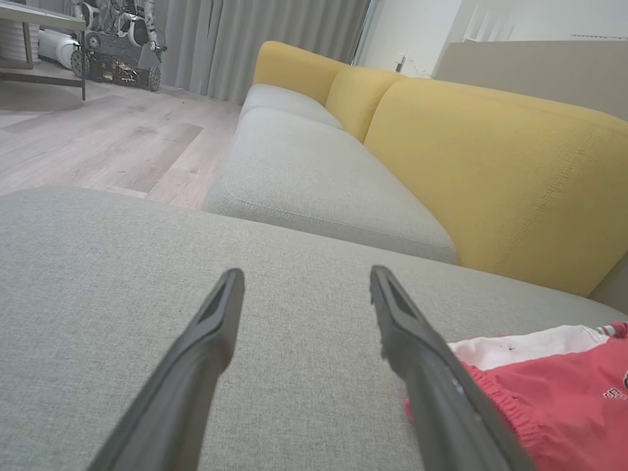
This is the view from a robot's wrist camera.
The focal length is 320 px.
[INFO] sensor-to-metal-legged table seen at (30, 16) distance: 143.3 cm
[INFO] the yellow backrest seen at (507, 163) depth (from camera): 70.5 cm
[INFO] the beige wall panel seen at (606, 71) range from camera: 86.4 cm
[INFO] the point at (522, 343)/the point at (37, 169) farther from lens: the point at (37, 169)
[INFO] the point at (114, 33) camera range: 268.5 cm
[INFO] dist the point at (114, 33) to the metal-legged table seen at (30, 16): 147.8 cm
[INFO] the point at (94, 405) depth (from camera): 17.7 cm
